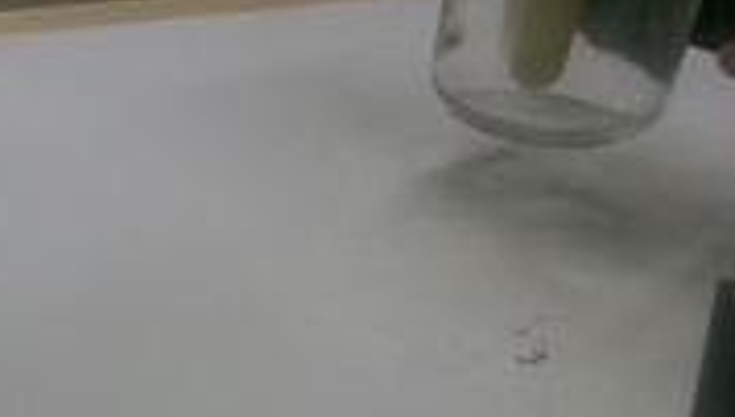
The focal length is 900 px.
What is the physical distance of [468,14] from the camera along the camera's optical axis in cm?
33.2

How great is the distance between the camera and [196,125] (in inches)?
14.93

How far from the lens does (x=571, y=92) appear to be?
0.33m

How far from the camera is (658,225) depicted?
39.1 centimetres

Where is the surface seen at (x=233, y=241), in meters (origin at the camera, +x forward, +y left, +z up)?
(0.303, 0.046, -0.011)

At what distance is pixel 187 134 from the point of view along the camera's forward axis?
1.220ft

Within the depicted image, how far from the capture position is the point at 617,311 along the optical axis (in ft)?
1.05

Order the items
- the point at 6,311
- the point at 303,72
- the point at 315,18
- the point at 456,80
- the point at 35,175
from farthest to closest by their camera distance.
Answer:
the point at 315,18 → the point at 303,72 → the point at 456,80 → the point at 35,175 → the point at 6,311

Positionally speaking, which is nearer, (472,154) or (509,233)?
(509,233)

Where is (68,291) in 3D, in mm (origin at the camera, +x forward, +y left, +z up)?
(255, 89, -24)

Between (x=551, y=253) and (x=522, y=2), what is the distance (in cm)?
9.2

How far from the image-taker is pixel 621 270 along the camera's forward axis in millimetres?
349

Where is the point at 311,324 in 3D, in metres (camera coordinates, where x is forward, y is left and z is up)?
(0.270, 0.017, -0.035)

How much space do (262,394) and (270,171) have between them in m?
0.14

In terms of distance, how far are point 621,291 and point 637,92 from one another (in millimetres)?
68

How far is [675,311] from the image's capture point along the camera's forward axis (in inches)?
12.93

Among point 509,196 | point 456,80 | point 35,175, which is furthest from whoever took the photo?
point 509,196

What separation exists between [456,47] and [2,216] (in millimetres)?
172

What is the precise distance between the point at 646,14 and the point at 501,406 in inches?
5.63

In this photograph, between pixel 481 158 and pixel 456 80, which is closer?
pixel 456 80

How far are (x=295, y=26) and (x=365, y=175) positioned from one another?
7.38 inches

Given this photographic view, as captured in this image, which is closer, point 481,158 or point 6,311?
point 6,311

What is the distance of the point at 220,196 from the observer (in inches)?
12.97
